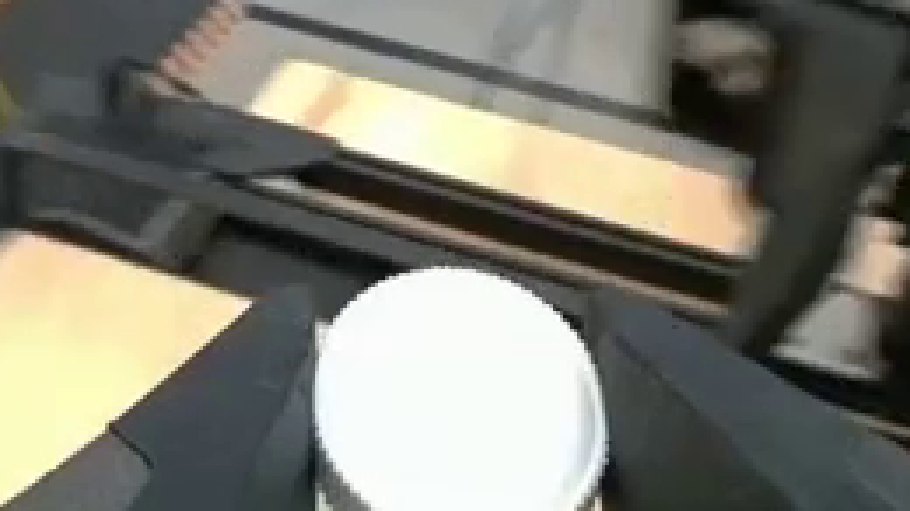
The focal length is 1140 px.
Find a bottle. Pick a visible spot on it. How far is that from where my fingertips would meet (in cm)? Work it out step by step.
Where the fingertips would meet: pixel (450, 356), depth ~ 11.0 cm
Bottle: pixel (456, 386), depth ~ 9.7 cm
Ahead = object depth - fingertip depth = 9.7 - 11.0 = -1.3 cm
Right of the fingertips ~ -0.1 cm
Down from the fingertips ~ 0.1 cm
Straight-line distance = sqrt(ahead**2 + right**2 + down**2) = sqrt((-1.3)**2 + (-0.1)**2 + 0.1**2) = 1.3 cm
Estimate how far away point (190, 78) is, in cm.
230.1
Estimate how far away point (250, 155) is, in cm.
61.8
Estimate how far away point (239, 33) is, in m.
2.48
